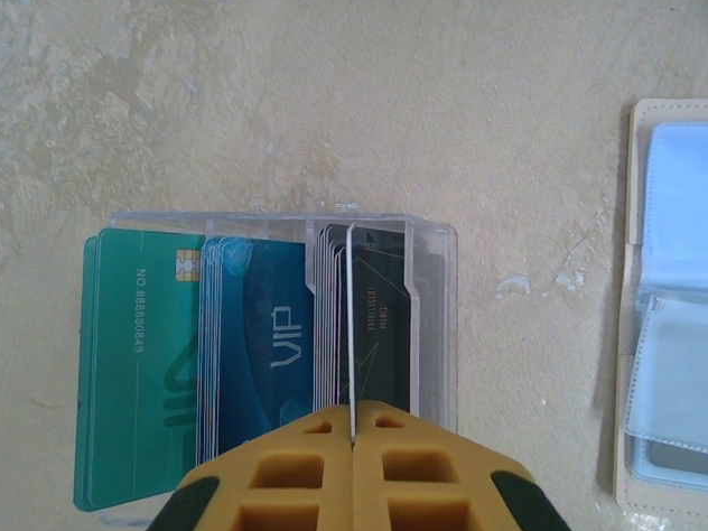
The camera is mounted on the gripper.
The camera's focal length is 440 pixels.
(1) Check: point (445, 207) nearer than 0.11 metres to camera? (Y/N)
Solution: N
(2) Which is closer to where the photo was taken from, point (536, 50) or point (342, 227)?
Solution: point (342, 227)
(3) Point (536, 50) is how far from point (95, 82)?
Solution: about 0.214 metres
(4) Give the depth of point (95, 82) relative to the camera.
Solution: about 0.220 metres
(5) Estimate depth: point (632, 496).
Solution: about 0.172 metres
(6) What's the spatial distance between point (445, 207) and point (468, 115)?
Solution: about 0.041 metres
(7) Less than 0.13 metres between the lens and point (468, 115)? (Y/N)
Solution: N
